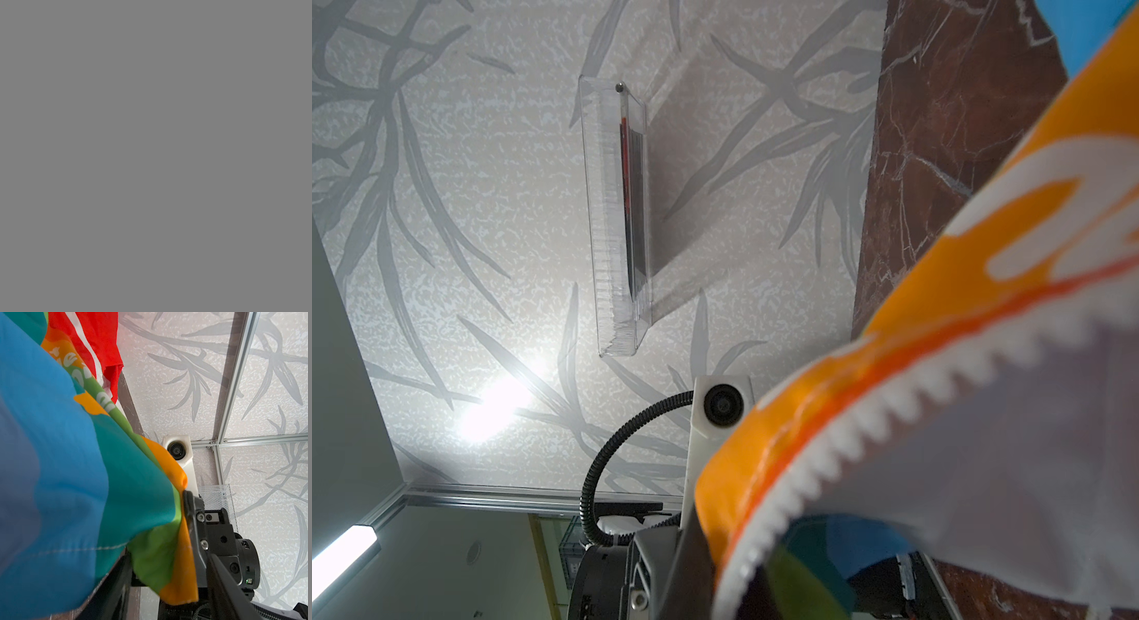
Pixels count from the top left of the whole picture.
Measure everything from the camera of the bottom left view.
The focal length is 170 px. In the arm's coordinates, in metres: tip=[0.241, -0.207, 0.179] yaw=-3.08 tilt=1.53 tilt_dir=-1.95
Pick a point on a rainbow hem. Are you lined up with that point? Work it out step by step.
Rainbow hem: at (163, 565)
Spot straight below the gripper: (155, 565)
Error right in the picture: about -0.005 m (measured parallel to the ground, though from here the point appears right of the landing spot)
Error up in the picture: about -0.001 m
Picture right, in the arm's axes = (cos(yaw), sin(yaw)) = (cos(-3.08), sin(-3.08)) = (-0.998, -0.062)
Picture up, in the arm's axes = (-sin(yaw), cos(yaw)) = (0.062, -0.998)
Move = error right * picture right + error up * picture up = -0.005 * (-0.998, -0.062) + (-0.001) * (0.062, -0.998) = (0.005, 0.001) m
New position = tip + move = (0.241, -0.207) + (0.005, 0.001) = (0.246, -0.206) m
Length of the move = sqrt(0.005^2 + 0.001^2) = 0.005 m
Lined up (within 0.02 m)? 0.005 < 0.02, so yes
